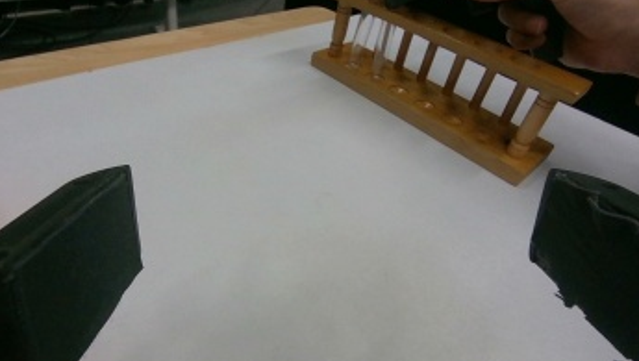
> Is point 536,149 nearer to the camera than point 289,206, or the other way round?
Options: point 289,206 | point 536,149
point 289,206
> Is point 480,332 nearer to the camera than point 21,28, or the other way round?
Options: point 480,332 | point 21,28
point 480,332
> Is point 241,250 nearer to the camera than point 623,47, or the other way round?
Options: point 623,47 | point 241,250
point 241,250
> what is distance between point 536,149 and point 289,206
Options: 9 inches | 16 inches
9 inches
